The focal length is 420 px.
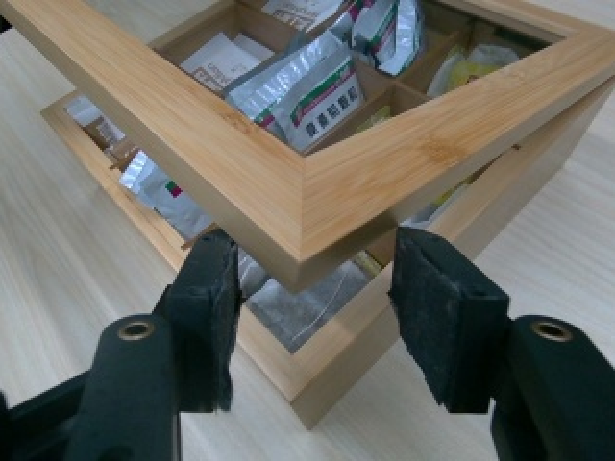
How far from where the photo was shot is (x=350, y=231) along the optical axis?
86mm

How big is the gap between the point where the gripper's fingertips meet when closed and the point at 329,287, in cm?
7.7

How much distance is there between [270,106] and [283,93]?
0.011 metres

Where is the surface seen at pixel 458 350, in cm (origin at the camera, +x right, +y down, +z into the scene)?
(2.6, 2.1, 7.4)

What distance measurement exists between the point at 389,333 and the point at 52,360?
0.635ft

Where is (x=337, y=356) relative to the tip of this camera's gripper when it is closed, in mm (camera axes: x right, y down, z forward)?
(9, 37, 38)

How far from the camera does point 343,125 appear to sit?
0.211 metres

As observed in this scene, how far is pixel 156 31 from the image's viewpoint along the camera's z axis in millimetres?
410

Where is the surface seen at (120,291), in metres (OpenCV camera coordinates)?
(-0.118, 0.038, 0.255)

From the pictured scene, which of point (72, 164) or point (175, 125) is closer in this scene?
point (175, 125)

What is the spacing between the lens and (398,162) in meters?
0.104

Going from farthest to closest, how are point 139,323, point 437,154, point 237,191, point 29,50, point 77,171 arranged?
point 29,50
point 77,171
point 437,154
point 237,191
point 139,323

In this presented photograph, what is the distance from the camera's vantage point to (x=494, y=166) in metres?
0.189

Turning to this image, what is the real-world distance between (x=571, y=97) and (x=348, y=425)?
0.178m

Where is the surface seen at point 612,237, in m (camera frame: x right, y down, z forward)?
(0.173, 0.004, 0.249)

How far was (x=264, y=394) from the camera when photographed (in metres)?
0.216

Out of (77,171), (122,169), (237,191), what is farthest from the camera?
(77,171)

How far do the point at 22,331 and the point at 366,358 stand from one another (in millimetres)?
211

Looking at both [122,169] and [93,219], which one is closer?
[122,169]

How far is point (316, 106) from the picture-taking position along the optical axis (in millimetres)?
223

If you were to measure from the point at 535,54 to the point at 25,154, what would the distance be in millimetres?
363

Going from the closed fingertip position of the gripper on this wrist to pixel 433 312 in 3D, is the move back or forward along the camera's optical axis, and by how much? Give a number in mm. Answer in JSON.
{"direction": "back", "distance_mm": 31}

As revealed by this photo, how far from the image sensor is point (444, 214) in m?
0.178

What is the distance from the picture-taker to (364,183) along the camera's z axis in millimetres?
96

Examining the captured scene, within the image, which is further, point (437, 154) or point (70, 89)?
point (70, 89)

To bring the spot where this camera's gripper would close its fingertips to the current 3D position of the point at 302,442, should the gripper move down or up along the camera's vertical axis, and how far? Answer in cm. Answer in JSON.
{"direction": "down", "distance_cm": 9.5}

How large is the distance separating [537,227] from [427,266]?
20.5cm
